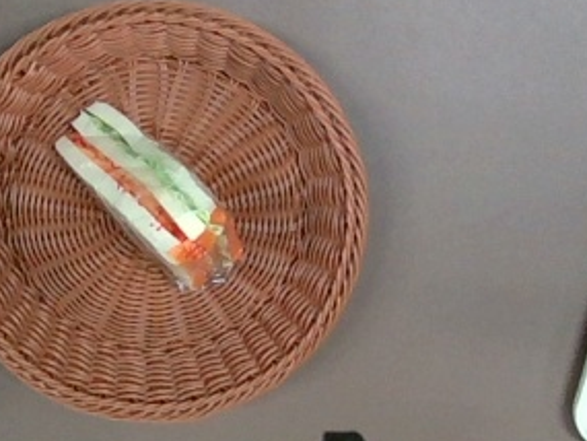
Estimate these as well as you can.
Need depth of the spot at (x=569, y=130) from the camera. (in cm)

61.0 cm

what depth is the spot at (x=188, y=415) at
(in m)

0.572 m

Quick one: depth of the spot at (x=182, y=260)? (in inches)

19.0 in

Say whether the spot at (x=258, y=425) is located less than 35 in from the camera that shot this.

yes

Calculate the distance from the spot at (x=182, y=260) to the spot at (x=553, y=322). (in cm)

31.6 cm

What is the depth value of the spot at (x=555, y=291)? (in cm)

64.1 cm

